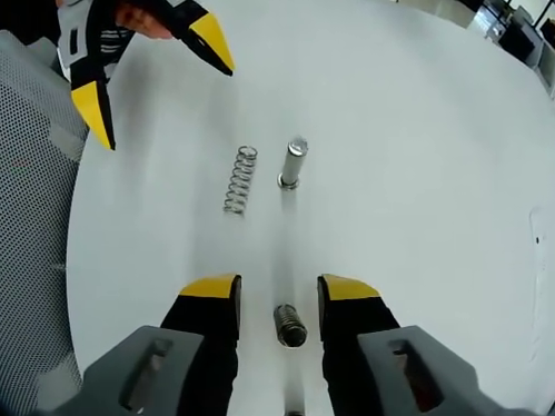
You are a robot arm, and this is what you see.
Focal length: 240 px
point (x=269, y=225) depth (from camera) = 178 millimeters
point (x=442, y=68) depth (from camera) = 261 millimeters
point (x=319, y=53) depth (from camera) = 240 millimeters
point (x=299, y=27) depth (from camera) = 254 millimeters
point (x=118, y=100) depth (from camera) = 203 millimeters
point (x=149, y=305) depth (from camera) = 151 millimeters
